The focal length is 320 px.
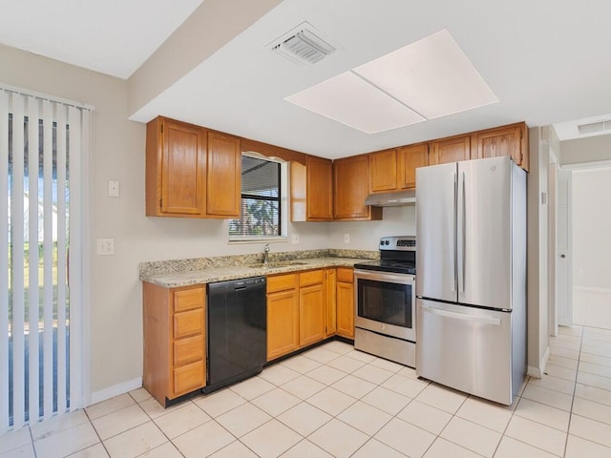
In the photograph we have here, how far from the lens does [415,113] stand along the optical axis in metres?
2.58

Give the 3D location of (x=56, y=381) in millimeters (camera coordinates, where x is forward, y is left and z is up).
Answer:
(2307, 1788, -1095)

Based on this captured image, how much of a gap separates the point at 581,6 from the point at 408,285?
2223mm

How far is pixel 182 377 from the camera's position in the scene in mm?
2398

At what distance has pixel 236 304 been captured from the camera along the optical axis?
2697 mm

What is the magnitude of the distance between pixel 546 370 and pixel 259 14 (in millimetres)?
3655

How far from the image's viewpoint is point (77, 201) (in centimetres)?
237

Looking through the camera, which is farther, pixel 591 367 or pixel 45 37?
pixel 591 367

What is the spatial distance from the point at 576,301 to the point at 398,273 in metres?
4.69

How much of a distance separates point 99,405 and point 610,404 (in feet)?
12.5

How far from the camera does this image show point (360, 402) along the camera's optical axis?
243cm

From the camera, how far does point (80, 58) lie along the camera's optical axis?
2291 millimetres

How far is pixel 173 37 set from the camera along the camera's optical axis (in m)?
1.98

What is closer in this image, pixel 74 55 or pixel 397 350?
pixel 74 55

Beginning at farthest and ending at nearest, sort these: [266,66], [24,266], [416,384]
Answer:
[416,384], [24,266], [266,66]

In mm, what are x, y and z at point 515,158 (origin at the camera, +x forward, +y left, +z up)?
(2725, -1780, 596)

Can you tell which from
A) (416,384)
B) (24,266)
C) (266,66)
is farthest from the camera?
(416,384)

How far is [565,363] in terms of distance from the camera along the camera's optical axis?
3.13 meters

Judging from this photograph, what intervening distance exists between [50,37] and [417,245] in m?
3.06

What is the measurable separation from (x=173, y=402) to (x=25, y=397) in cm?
94

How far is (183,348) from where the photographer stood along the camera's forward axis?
2.41 metres

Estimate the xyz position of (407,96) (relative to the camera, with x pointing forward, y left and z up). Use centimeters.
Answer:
(237, -75, 98)
